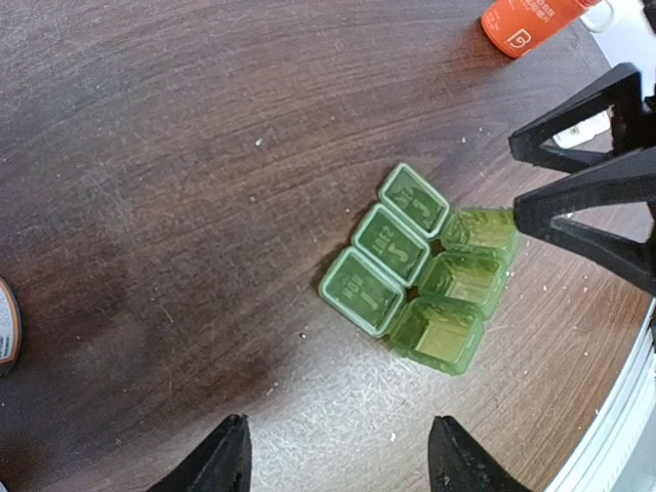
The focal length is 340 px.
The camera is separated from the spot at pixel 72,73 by 12.3cm.
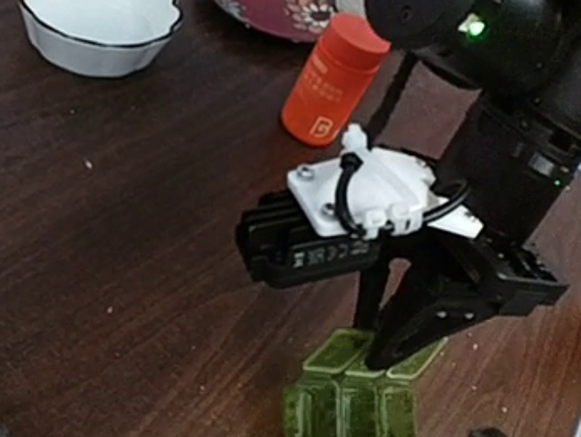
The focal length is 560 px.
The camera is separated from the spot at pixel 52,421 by 26.7cm.
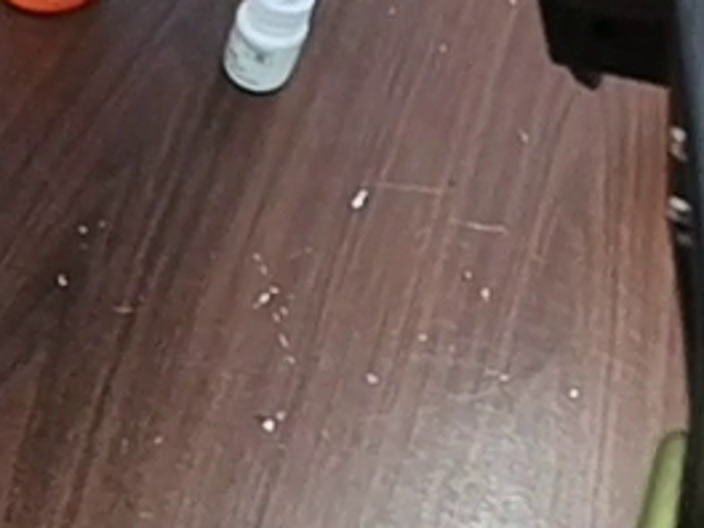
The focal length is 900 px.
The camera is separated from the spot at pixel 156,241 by 33.2cm.
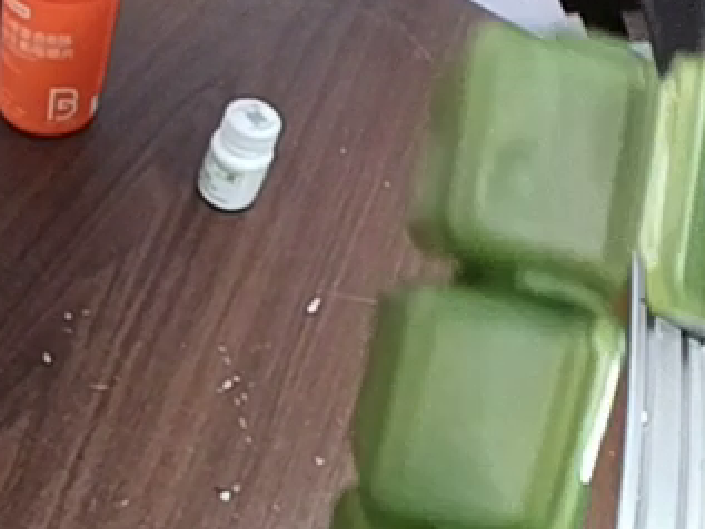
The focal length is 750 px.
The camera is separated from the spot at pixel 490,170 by 7.5cm.
